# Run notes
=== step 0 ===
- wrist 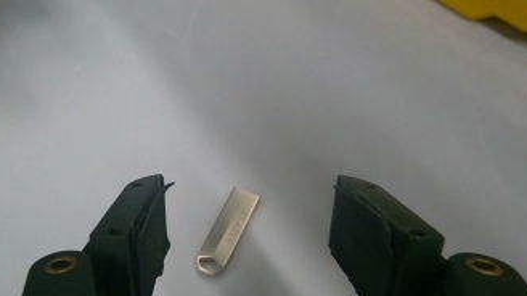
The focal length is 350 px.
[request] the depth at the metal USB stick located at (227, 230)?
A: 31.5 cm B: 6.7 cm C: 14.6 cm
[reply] C
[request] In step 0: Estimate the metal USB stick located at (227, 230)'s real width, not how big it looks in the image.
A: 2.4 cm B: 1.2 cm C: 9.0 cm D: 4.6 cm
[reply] B
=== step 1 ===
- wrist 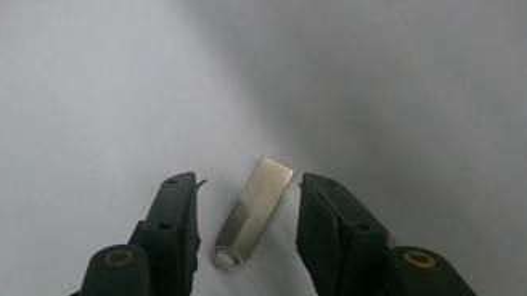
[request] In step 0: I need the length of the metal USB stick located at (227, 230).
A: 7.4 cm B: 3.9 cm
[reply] B
